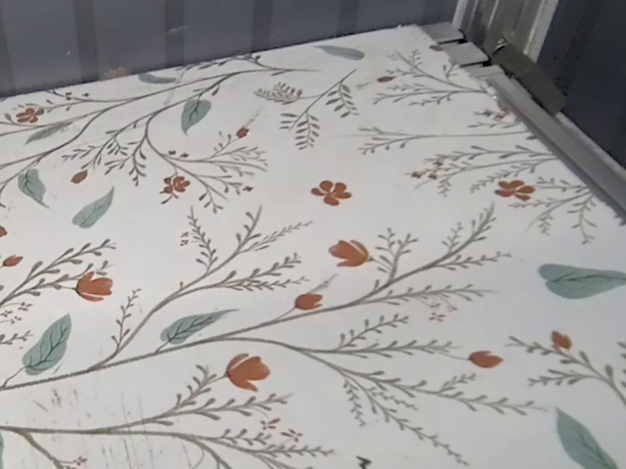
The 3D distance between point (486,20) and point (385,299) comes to 238 mm.
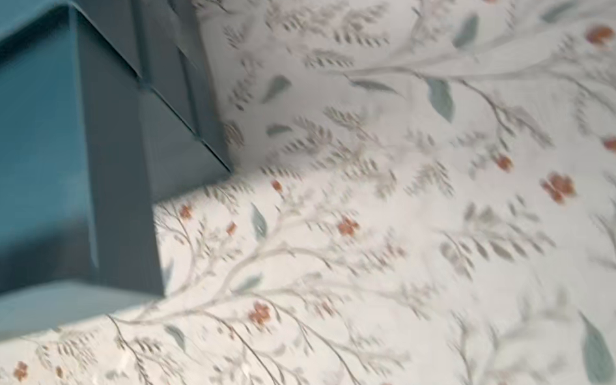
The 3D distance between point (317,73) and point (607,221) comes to 214 mm.
